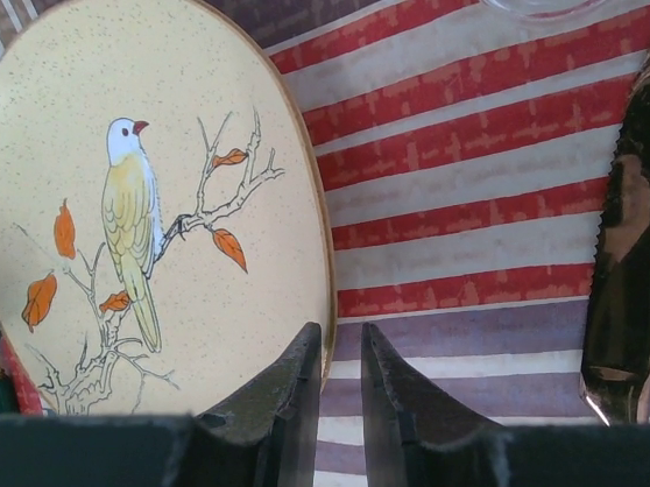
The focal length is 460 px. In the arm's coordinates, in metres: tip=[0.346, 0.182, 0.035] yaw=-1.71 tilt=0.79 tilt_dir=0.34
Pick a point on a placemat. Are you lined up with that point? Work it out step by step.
Placemat: pixel (461, 121)
Going straight down, the gripper lands at: (368, 311)
Gap right in the image ≈ 0.031 m
Gap up in the image ≈ 0.067 m
Image right, in the arm's axes = (cos(yaw), sin(yaw)) = (cos(-1.71), sin(-1.71)) = (-0.139, -0.990)
Image up, in the arm's axes = (-sin(yaw), cos(yaw)) = (0.990, -0.139)
Move = gap right × image right + gap up × image up = 0.031 × (-0.139, -0.990) + 0.067 × (0.990, -0.139) = (0.062, -0.040) m
Target = tip + move = (0.346, 0.182) + (0.062, -0.040) = (0.408, 0.142) m
Length of the move = √(0.062² + (-0.040)²) = 0.074 m
Lined up (within 0.02 m)? 0.074 ≥ 0.02, so no
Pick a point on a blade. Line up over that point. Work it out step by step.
Blade: pixel (633, 256)
Going straight down, the gripper lands at: (368, 311)
Gap right in the image ≈ 0.083 m
Gap up in the image ≈ 0.027 m
Image right, in the arm's axes = (cos(yaw), sin(yaw)) = (cos(-1.71), sin(-1.71)) = (-0.139, -0.990)
Image up, in the arm's axes = (-sin(yaw), cos(yaw)) = (0.990, -0.139)
Move = gap right × image right + gap up × image up = 0.083 × (-0.139, -0.990) + 0.027 × (0.990, -0.139) = (0.015, -0.086) m
Target = tip + move = (0.346, 0.182) + (0.015, -0.086) = (0.361, 0.096) m
Length of the move = √(0.015² + (-0.086)²) = 0.087 m
Lined up before the move (within 0.02 m)? 0.087 ≥ 0.02, so no
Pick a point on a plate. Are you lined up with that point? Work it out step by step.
Plate: pixel (153, 233)
Going straight down, the gripper lands at: (368, 311)
Gap right in the image ≈ -0.098 m
Gap up in the image ≈ 0.026 m
Image right, in the arm's axes = (cos(yaw), sin(yaw)) = (cos(-1.71), sin(-1.71)) = (-0.139, -0.990)
Image up, in the arm's axes = (-sin(yaw), cos(yaw)) = (0.990, -0.139)
Move = gap right × image right + gap up × image up = -0.098 × (-0.139, -0.990) + 0.026 × (0.990, -0.139) = (0.039, 0.093) m
Target = tip + move = (0.346, 0.182) + (0.039, 0.093) = (0.385, 0.275) m
Length of the move = √(0.039² + 0.093²) = 0.101 m
Lined up (within 0.02 m)? 0.101 ≥ 0.02, so no
